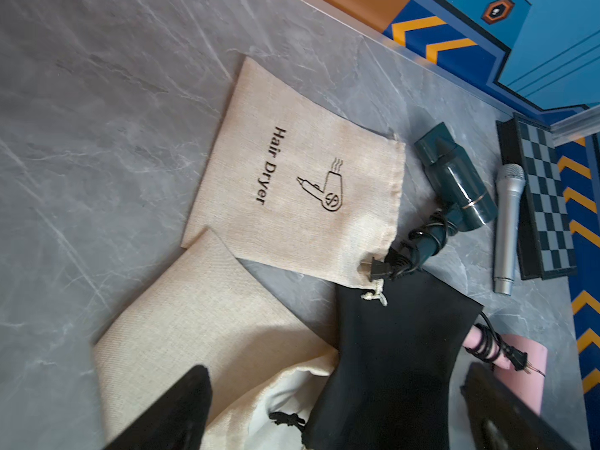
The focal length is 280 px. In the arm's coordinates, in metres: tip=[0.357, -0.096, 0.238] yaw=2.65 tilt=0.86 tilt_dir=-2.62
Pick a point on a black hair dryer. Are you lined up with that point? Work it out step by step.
Black hair dryer: at (456, 181)
Spot straight below the gripper: (226, 322)
Gap right in the picture ~ 0.302 m
Gap up in the picture ~ 0.174 m
Picture right, in the arm's axes = (cos(yaw), sin(yaw)) = (cos(2.65), sin(2.65)) = (-0.882, 0.472)
Picture up, in the arm's axes = (-sin(yaw), cos(yaw)) = (-0.472, -0.882)
Move = gap right * picture right + gap up * picture up = 0.302 * (-0.882, 0.472) + 0.174 * (-0.472, -0.882) = (-0.348, -0.011) m
Target = tip + move = (0.357, -0.096) + (-0.348, -0.011) = (0.009, -0.107) m
Length of the move = sqrt((-0.348)**2 + (-0.011)**2) = 0.348 m
Lined up (within 0.02 m)? 0.348 >= 0.02, so no
